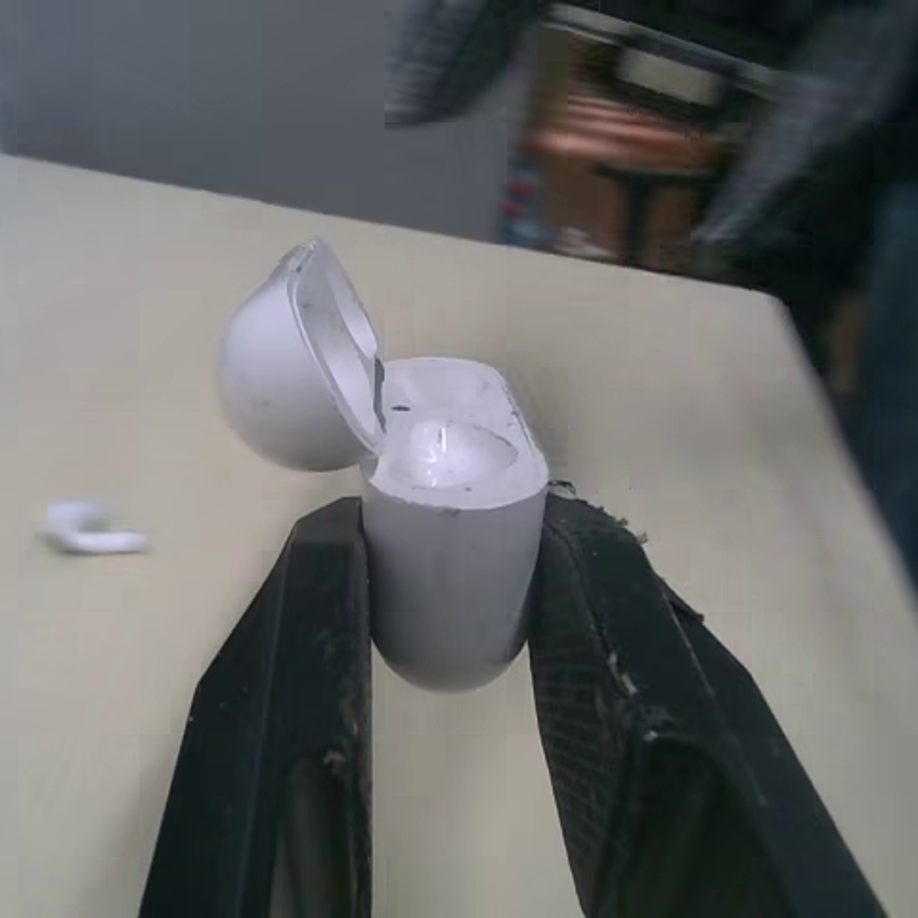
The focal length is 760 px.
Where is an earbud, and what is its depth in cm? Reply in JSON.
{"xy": [92, 536], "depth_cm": 23.0}
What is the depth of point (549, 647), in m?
0.077
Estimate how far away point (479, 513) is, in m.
0.074
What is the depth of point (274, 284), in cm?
8.0
